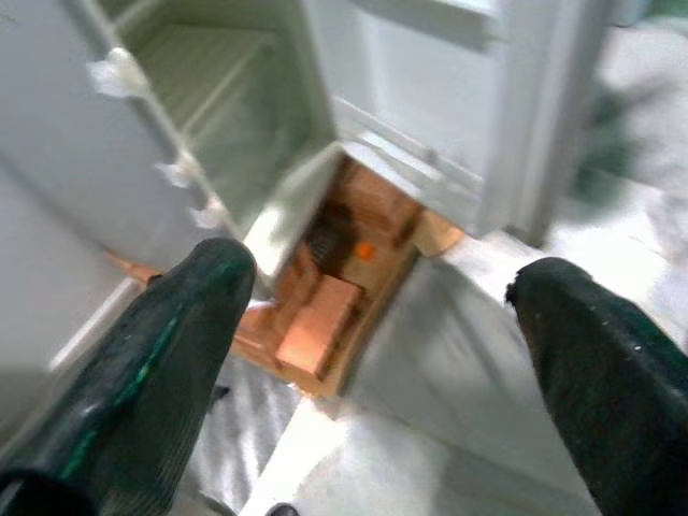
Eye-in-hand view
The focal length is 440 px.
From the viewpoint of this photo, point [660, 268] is 885 mm away.
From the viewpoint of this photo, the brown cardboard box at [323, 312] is 883 mm away.
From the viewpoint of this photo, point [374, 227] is 957 mm away.
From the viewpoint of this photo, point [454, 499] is 725 mm away.
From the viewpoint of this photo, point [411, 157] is 695 mm away.
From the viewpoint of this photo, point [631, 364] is 66 mm away.
